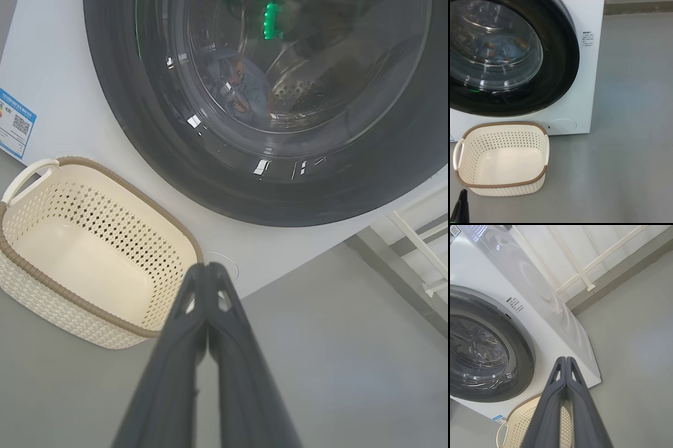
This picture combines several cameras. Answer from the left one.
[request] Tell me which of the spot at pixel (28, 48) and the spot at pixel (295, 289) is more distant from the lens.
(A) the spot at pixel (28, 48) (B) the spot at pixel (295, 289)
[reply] (B) the spot at pixel (295, 289)
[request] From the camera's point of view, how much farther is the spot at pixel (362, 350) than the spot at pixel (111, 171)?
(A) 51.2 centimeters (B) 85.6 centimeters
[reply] (A) 51.2 centimeters
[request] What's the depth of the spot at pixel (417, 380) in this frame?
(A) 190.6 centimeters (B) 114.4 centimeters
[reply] (B) 114.4 centimeters
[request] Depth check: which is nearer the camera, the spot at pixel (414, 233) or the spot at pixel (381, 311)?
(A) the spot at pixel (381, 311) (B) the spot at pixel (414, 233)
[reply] (A) the spot at pixel (381, 311)
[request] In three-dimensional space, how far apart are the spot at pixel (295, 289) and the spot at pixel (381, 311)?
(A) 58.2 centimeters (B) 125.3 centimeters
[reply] (A) 58.2 centimeters
